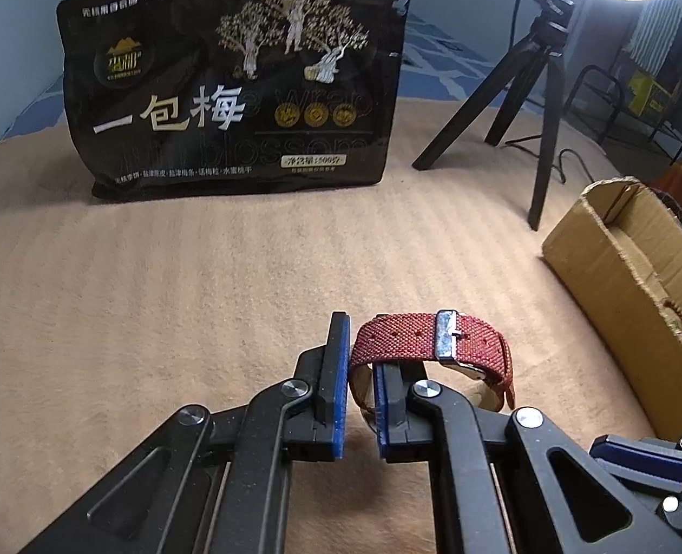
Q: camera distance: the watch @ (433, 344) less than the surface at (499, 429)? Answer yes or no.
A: no
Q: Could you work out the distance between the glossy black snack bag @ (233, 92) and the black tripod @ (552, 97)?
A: 0.249m
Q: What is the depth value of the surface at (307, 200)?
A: 0.238m
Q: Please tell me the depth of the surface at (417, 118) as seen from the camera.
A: 0.340m
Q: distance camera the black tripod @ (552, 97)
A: 0.203m
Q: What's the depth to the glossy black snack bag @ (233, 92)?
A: 0.188m
